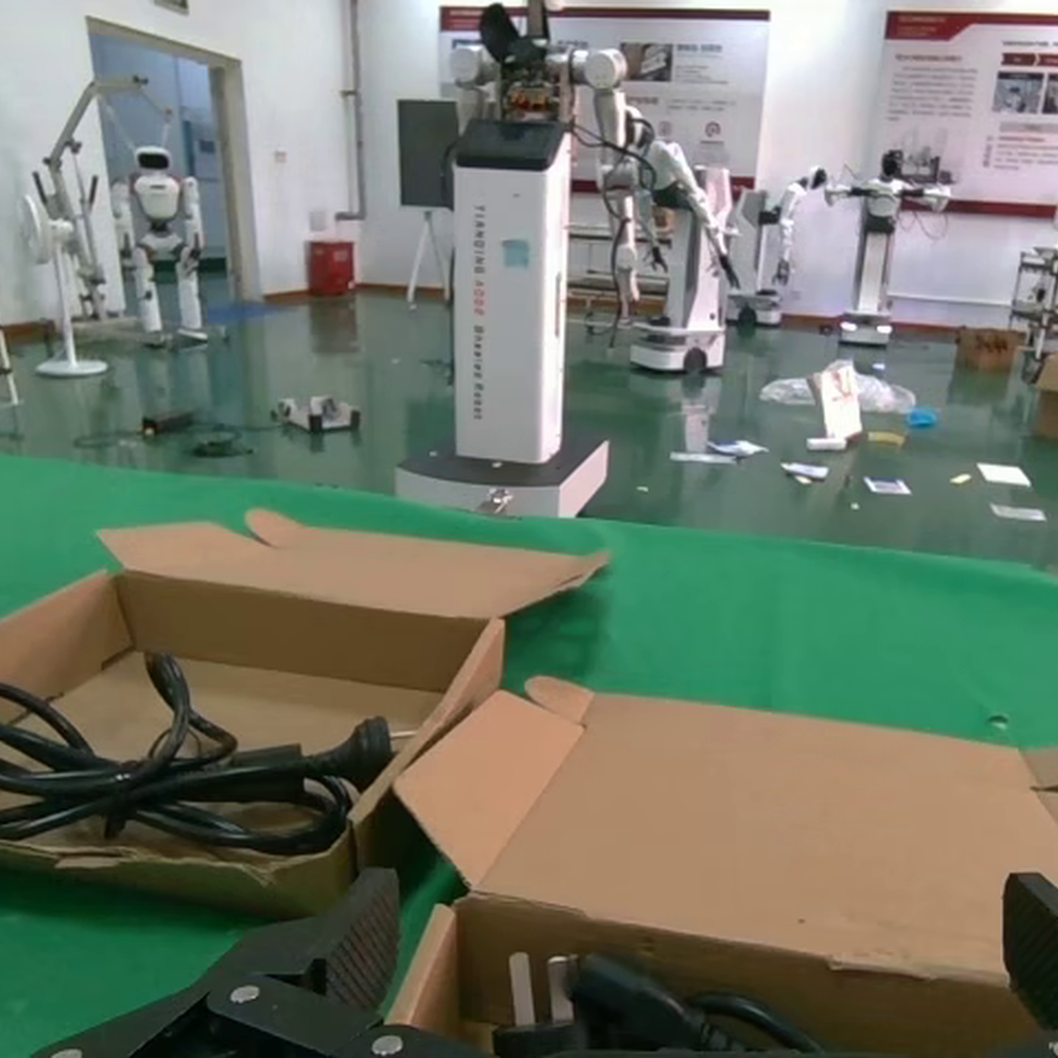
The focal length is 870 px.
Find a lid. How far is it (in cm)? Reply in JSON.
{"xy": [470, 589], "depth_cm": 57.4}
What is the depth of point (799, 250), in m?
6.75
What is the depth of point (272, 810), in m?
0.40
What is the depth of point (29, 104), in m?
4.98
